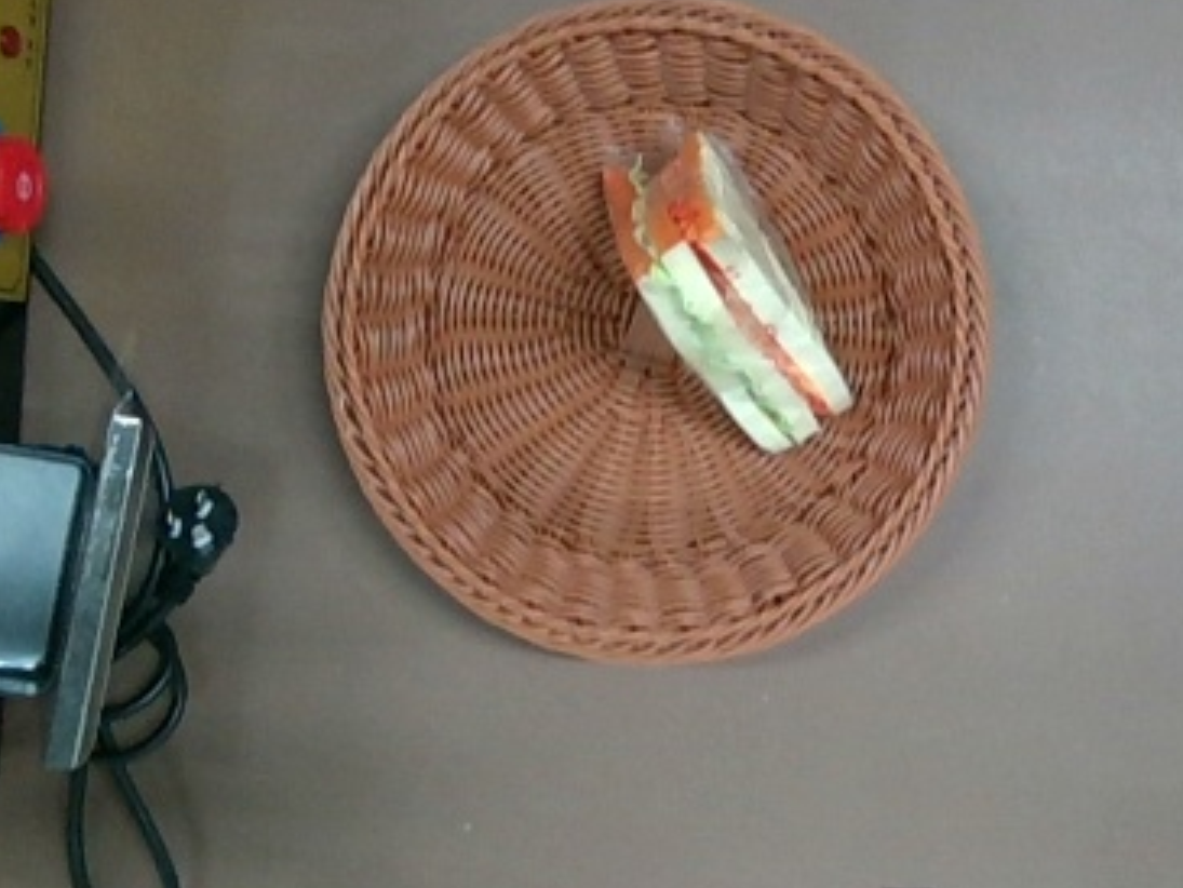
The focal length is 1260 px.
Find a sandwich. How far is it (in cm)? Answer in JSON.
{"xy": [708, 270], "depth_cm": 48.1}
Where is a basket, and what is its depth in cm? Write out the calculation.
Position in the image: (559, 474)
Edge pixels: (325, 330), (986, 330)
Apparent span = 986 - 325 = 661 px
Actual span ≈ 29.1 cm
Distance = focal length · actual span / apparent span = 1260 · 29.1 / 661 = 55.5 cm
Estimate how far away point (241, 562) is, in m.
0.601
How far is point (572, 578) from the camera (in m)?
0.579
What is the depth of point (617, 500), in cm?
59.3
